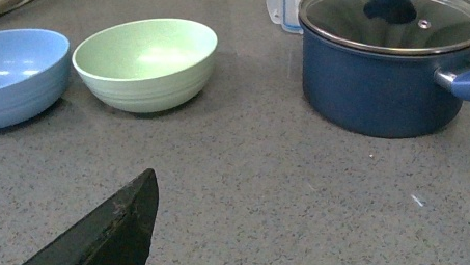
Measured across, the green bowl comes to 12.4 centimetres.
